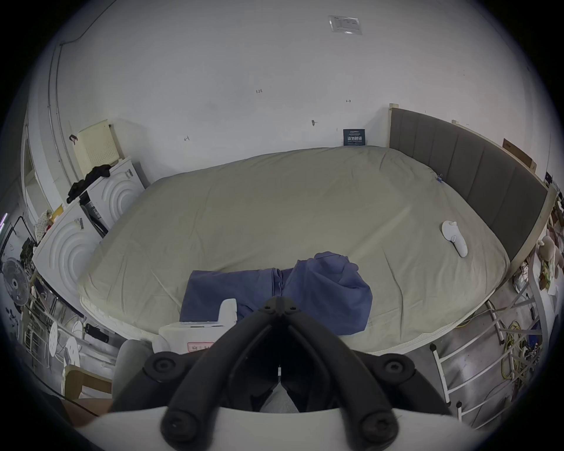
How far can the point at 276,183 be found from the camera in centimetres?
71.8

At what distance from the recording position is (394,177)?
61.5 centimetres

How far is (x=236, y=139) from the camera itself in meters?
1.10

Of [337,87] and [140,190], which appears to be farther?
[140,190]

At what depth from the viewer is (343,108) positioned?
0.93 meters

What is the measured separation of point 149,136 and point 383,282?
5.860 ft

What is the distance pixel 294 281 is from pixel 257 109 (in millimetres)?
1128

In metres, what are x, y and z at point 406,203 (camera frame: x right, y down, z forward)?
(0.439, -0.079, 0.482)

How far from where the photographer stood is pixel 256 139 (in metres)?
1.10

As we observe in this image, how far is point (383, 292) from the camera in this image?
29.9cm

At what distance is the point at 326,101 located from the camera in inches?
35.81

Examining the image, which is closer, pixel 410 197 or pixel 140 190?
pixel 410 197

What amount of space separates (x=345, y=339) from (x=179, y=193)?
996mm

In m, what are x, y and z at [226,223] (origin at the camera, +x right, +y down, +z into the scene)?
(-0.190, -0.009, 0.551)

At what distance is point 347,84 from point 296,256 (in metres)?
1.19

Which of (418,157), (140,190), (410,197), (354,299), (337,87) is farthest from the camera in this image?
(140,190)

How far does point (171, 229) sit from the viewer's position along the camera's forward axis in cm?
58.3

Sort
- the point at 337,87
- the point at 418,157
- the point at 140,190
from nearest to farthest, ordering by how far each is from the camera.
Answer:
the point at 418,157, the point at 337,87, the point at 140,190

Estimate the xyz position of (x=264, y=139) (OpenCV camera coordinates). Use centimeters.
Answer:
(-12.6, -62.5, 110.3)

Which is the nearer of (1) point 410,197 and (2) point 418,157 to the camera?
(1) point 410,197

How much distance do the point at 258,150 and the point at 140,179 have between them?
129.1 centimetres

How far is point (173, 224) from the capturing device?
606mm

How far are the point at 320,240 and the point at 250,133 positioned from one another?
1.00 metres
